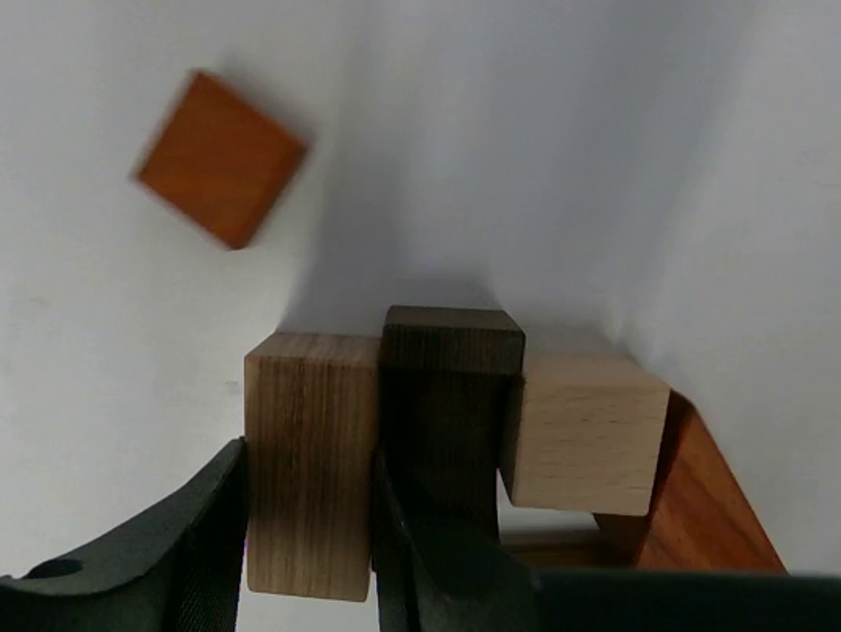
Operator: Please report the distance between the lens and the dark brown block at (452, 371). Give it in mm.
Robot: Maybe 134 mm.
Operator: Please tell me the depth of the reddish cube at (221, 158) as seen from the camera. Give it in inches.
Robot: It's 5.5 in away.
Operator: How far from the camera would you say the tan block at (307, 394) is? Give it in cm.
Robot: The camera is 13.6 cm from the tan block at (307, 394).
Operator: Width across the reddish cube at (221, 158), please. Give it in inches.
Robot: Around 1.2 in, I'd say.
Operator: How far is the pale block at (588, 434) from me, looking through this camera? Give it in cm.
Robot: I'd estimate 12.8 cm.
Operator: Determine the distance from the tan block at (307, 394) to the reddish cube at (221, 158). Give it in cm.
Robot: roughly 5.7 cm
